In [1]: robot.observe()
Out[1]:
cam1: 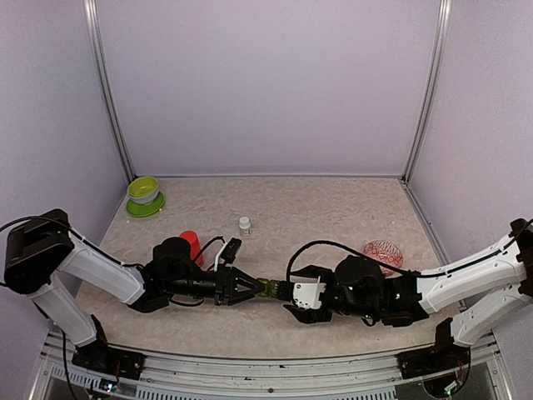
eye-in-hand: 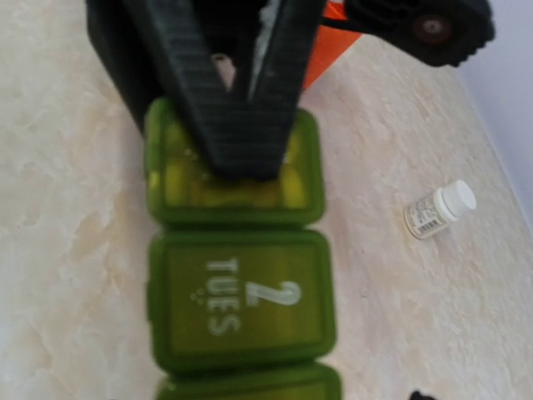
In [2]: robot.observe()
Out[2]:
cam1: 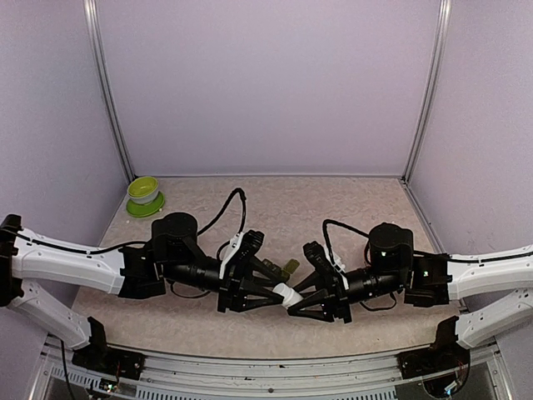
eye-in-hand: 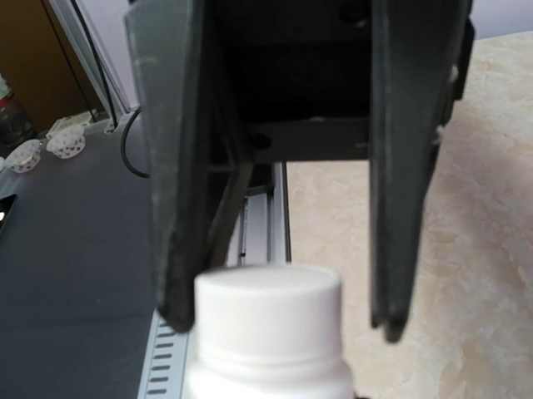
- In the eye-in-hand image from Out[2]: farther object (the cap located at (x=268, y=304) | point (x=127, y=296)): Point (x=127, y=296).
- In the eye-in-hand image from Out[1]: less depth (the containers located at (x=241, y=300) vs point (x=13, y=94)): The containers located at (x=241, y=300).
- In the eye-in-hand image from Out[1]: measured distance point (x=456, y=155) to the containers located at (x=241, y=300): 503 mm.
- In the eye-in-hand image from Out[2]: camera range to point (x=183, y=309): 74 mm.
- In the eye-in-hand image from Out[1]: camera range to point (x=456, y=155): 511 mm.
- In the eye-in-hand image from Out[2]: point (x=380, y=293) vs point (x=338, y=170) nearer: Point (x=380, y=293).
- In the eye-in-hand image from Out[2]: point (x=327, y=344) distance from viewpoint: 67 mm.
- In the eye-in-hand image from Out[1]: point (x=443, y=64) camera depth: 159 mm.
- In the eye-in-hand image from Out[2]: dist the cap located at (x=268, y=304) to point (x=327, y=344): 13 mm.
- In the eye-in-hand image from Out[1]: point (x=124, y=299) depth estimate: 203 mm.
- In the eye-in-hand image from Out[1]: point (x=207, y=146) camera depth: 81 mm.
